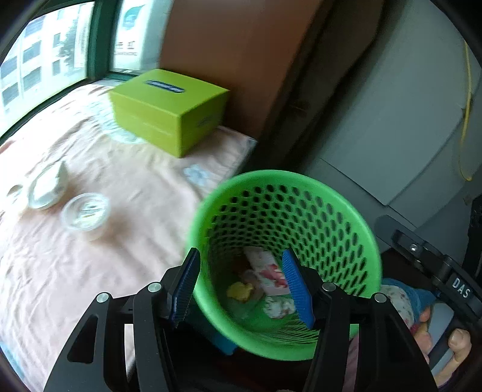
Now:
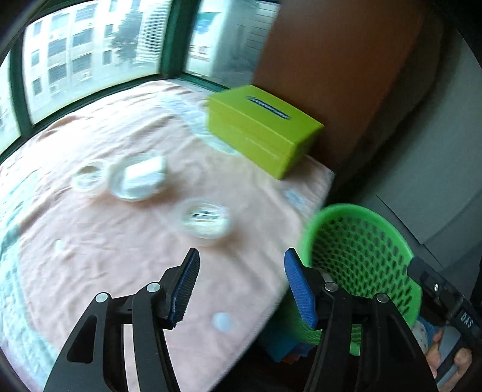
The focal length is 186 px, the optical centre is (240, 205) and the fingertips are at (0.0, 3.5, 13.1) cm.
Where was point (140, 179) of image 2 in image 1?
[45, 187]
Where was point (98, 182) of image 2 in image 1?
[19, 199]
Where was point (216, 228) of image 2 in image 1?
[95, 220]
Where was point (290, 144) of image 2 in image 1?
[175, 117]
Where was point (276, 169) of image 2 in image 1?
[174, 147]
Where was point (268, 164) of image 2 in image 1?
[165, 143]
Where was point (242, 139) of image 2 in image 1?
[141, 125]
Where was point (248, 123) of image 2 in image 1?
[139, 106]
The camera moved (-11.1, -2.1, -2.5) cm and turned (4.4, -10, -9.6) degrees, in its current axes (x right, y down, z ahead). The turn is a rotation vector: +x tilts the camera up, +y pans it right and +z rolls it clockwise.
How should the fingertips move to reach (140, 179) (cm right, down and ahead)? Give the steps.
Match in image 1: (45, 187)
Lens distortion: too large to triangulate
Estimated depth: about 22.2 cm
Right of the camera: about -13.3 cm
Down from the camera: about -3.5 cm
From the fingertips = (right, down, depth) - fingertips = (-13.3, -3.5, 22.2) - (0.0, 3.5, 13.1) = (-13.3, -7.0, 9.1) cm
Between the fingers? no
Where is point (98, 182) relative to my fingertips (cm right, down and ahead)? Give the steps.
Match in image 1: (19, 199)
Lens distortion: too large to triangulate
Estimated depth: about 21.0 cm
Right of the camera: about -20.6 cm
Down from the camera: about -3.2 cm
From the fingertips = (right, down, depth) - fingertips = (-20.6, -3.2, 21.0) - (0.0, 3.5, 13.1) = (-20.6, -6.7, 7.9) cm
Between the fingers? no
